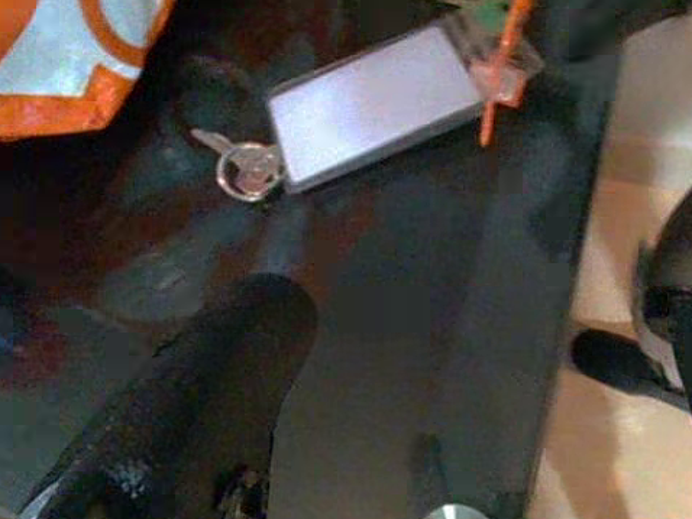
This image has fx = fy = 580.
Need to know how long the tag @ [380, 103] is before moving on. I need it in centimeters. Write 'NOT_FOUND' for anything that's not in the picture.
8.5 cm
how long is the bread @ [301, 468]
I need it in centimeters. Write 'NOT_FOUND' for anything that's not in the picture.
NOT_FOUND
